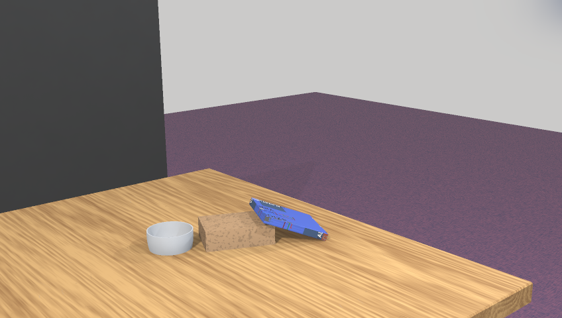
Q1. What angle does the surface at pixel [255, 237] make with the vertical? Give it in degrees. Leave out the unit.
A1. 0

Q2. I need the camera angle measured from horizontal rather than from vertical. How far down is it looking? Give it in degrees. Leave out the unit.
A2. 15

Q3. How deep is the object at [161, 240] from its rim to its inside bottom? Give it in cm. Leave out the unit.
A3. 2.4

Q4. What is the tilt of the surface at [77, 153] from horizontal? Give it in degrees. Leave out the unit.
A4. 90

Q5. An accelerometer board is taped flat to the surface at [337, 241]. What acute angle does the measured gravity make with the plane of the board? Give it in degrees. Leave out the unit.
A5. 90

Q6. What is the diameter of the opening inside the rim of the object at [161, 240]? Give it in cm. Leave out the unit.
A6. 6.3

